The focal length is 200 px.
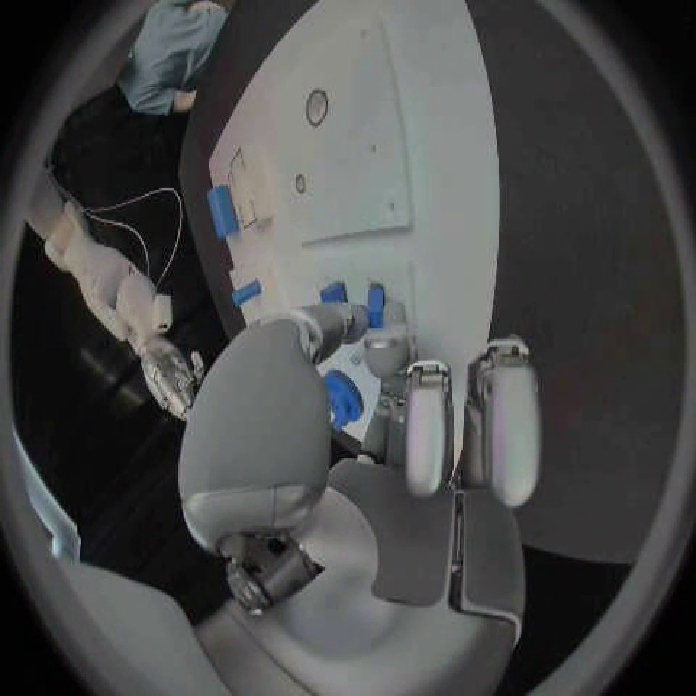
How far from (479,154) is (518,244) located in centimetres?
4.4

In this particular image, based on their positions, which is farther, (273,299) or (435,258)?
(273,299)

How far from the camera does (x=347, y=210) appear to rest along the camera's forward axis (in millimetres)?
125

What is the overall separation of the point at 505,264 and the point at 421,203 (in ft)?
0.19

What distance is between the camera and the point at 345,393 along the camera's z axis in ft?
0.70

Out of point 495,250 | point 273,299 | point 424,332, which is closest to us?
point 495,250

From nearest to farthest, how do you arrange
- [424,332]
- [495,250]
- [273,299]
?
1. [495,250]
2. [424,332]
3. [273,299]

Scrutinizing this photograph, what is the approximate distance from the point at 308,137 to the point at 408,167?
0.08 m

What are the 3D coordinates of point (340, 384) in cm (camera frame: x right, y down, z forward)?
(-1.1, 3.1, 21.2)

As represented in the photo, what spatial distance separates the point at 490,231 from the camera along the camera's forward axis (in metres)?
0.08

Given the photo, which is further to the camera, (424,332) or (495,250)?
(424,332)

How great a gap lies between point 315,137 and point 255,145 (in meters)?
0.09

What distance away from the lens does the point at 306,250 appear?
0.18 m

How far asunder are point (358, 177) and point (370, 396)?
0.17 metres

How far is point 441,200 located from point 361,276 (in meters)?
0.07

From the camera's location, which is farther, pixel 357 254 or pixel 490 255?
pixel 357 254

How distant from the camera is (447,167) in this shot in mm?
82

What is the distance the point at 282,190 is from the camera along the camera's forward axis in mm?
156

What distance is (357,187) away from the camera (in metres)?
0.11

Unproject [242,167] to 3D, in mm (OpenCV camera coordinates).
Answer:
(-114, -155, 156)

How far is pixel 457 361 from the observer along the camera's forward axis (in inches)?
5.10

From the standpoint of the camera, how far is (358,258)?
13.9 centimetres

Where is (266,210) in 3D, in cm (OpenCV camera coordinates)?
(-9.1, -12.0, 18.2)
